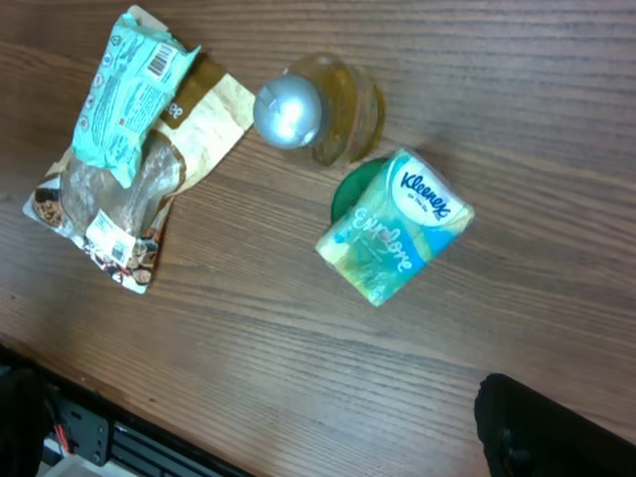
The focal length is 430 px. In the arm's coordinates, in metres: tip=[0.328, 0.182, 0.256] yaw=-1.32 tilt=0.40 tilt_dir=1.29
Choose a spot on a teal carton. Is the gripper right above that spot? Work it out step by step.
Teal carton: at (410, 216)
Where the gripper would land: (368, 240)
Gap right in the image ≈ 0.021 m
Gap up in the image ≈ 0.015 m
Image right, in the arm's axes = (cos(yaw), sin(yaw)) = (cos(-1.32), sin(-1.32)) = (0.248, -0.969)
Image up, in the arm's axes = (-sin(yaw), cos(yaw)) = (0.969, 0.248)
Move = gap right × image right + gap up × image up = 0.021 × (0.248, -0.969) + 0.015 × (0.969, 0.248) = (0.020, -0.017) m
Target = tip + move = (0.328, 0.182) + (0.020, -0.017) = (0.348, 0.165) m
Length of the move = √(0.020² + (-0.017)²) = 0.026 m
Lined up (within 0.02 m)? 0.026 ≥ 0.02, so no
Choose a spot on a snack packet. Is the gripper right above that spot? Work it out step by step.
Snack packet: at (109, 216)
Where the gripper would land: (368, 240)
Gap right in the image ≈ -0.244 m
Gap up in the image ≈ -0.017 m (as if seen from straight overhead; perspective puts the point's pixel above the landing spot)
Image right, in the arm's axes = (cos(yaw), sin(yaw)) = (cos(-1.32), sin(-1.32)) = (0.248, -0.969)
Image up, in the arm's axes = (-sin(yaw), cos(yaw)) = (0.969, 0.248)
Move = gap right × image right + gap up × image up = -0.244 × (0.248, -0.969) + (-0.017) × (0.969, 0.248) = (-0.077, 0.232) m
Target = tip + move = (0.328, 0.182) + (-0.077, 0.232) = (0.251, 0.414) m
Length of the move = √((-0.077)² + 0.232²) = 0.244 m
Lined up (within 0.02 m)? 0.244 ≥ 0.02, so no
